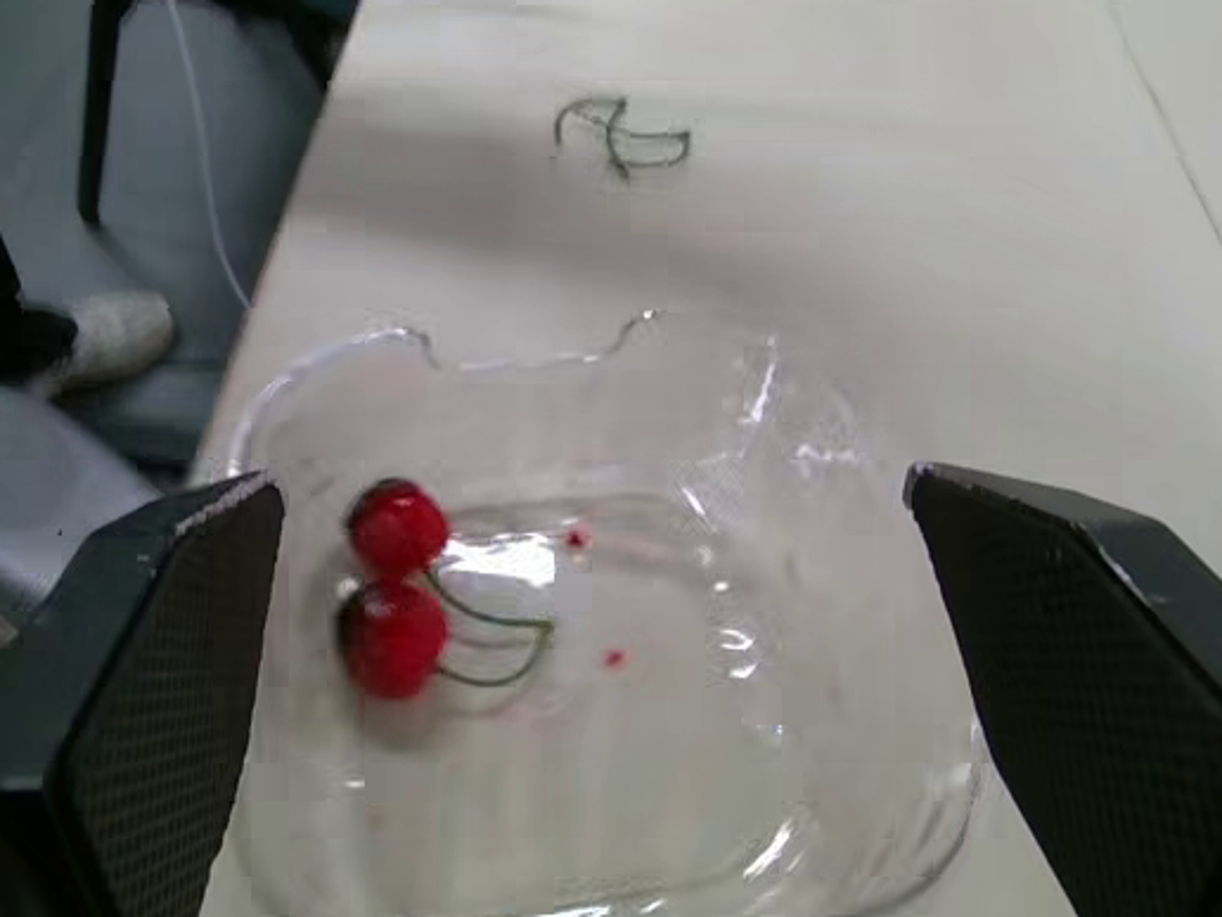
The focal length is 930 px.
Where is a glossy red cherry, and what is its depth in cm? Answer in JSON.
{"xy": [399, 527], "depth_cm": 25.6}
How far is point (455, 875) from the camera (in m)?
0.23
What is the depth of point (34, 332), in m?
1.02
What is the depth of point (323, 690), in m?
0.26
